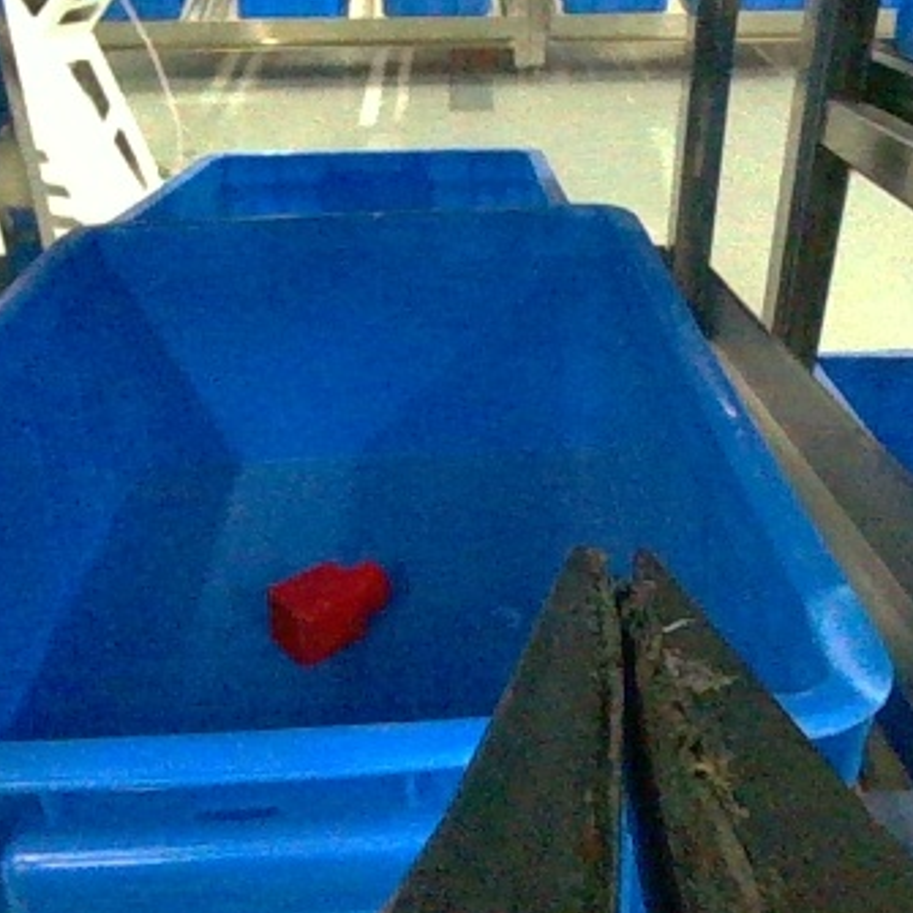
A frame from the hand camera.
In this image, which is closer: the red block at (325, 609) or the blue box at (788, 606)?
the blue box
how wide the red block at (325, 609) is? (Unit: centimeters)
4 cm
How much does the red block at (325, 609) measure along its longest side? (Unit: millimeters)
About 64 mm, I think.
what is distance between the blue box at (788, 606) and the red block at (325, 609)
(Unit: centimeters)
Roughly 27 cm in a straight line.
